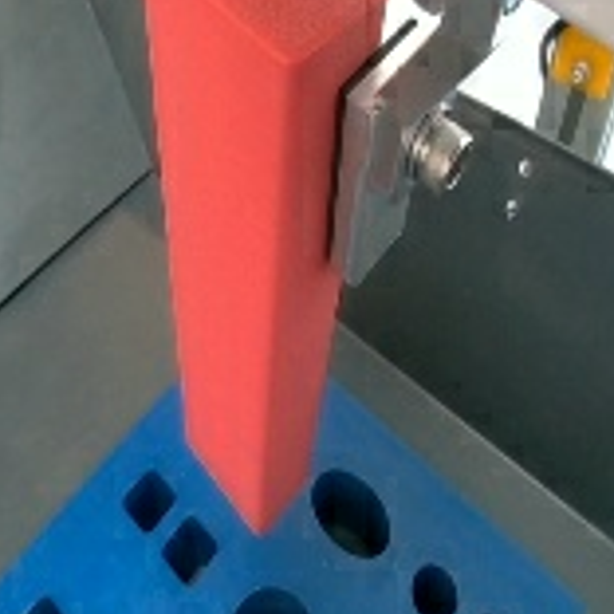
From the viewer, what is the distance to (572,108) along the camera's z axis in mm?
369

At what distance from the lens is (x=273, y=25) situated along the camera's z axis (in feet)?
0.338

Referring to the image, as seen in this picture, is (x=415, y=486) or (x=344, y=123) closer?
(x=344, y=123)

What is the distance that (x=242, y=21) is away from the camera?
0.338ft

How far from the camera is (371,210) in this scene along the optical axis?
0.125 meters

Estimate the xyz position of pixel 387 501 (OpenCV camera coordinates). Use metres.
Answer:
(0.043, 0.078, 0.334)

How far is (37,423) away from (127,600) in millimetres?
153

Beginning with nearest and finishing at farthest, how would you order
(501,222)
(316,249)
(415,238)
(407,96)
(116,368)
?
(407,96), (316,249), (501,222), (415,238), (116,368)

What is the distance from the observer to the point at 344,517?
369 mm

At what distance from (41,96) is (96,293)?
5.40 inches

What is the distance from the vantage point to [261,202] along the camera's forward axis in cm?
12.3

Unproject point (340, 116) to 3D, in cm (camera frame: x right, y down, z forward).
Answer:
(0.6, -2.7, 11.5)

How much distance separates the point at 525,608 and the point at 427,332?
0.147 meters

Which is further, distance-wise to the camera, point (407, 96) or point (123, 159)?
point (123, 159)

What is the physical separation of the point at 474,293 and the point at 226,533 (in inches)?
7.27

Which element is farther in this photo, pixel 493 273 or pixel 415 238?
pixel 415 238

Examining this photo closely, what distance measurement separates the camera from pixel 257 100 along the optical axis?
0.357ft

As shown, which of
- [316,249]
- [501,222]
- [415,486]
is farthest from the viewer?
[501,222]

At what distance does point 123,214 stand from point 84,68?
10.2cm

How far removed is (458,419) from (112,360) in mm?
245

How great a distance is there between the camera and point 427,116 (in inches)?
4.30

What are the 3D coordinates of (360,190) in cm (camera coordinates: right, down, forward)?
(1.0, -1.7, 11.9)

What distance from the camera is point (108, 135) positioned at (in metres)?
0.521
